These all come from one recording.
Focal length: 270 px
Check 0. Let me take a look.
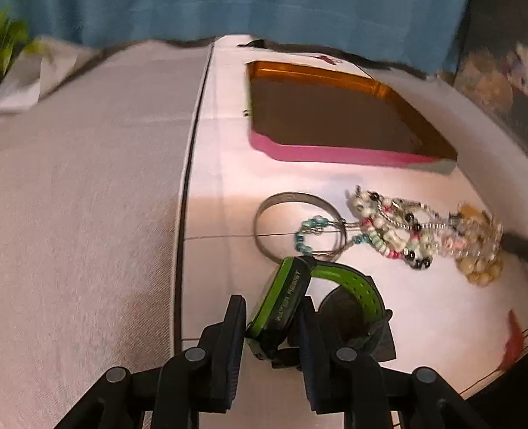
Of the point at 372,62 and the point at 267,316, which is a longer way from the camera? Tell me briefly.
That's the point at 372,62.
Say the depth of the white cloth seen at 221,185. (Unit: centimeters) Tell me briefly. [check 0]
About 20.8 cm.
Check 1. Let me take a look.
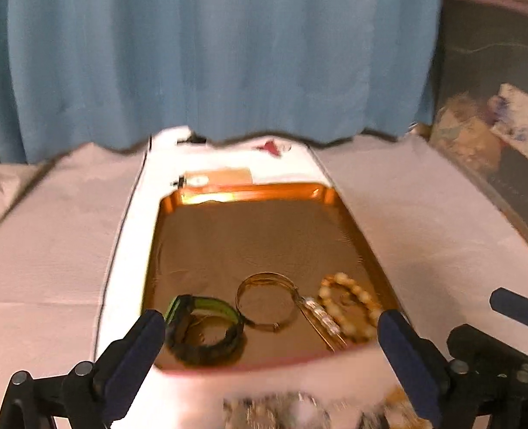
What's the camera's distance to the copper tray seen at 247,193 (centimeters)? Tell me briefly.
39.1 cm, roughly.
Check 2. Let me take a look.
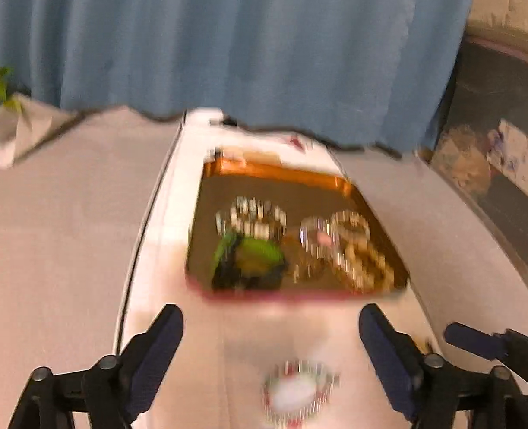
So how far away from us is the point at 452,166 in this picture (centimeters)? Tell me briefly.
I'd say 59.6 cm.
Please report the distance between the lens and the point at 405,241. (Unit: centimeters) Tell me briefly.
Roughly 36.3 cm from the viewpoint.
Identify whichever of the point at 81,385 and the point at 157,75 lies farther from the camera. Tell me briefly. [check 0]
The point at 157,75, it's more distant.
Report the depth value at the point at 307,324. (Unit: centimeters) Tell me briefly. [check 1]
23.9 cm.
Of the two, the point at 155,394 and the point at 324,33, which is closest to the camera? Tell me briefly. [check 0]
It's the point at 155,394.
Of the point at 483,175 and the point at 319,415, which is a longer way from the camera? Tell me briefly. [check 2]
The point at 483,175 is more distant.
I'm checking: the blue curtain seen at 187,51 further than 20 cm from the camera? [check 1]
Yes
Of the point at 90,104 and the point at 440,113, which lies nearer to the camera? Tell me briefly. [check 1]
I'd say the point at 90,104.
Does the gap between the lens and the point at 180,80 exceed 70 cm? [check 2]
No
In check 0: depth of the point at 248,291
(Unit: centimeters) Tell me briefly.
15.1 cm.
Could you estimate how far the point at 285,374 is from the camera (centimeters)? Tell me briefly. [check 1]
Approximately 19.8 cm.
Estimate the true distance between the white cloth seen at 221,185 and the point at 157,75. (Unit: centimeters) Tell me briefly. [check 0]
Best guess: 31.5 cm.
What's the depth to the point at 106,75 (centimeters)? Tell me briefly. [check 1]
About 37.7 cm from the camera.
